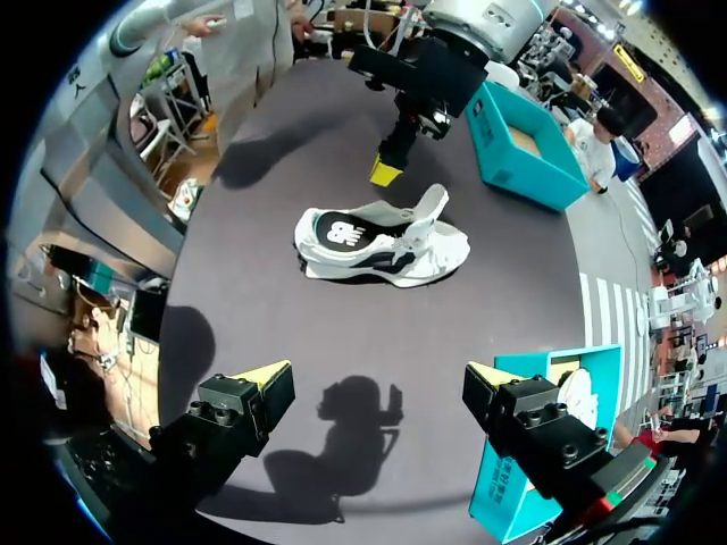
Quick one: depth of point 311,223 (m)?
0.306 m.
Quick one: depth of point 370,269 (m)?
0.372 m.
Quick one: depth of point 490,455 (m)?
0.318 m.
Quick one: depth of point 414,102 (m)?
0.172 m.
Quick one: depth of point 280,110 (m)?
0.501 m.
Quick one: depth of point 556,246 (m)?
0.511 m.
